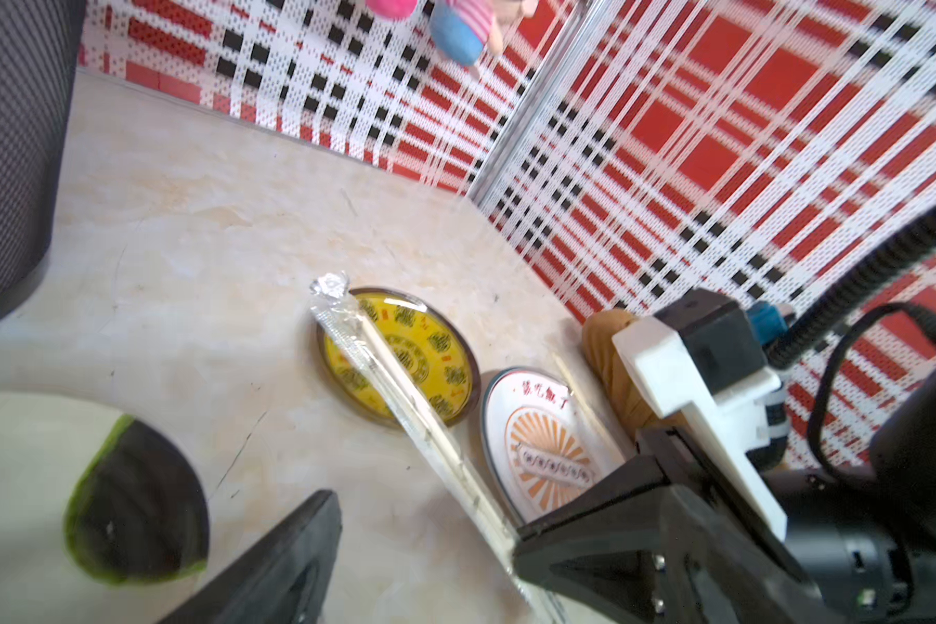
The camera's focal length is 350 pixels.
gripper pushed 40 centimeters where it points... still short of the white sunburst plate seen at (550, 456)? No.
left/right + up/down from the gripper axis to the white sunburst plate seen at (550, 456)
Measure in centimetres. 5.1 centimeters to the right / 18.6 centimeters down.
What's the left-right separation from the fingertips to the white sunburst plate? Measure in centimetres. 5.1 centimeters to the right.
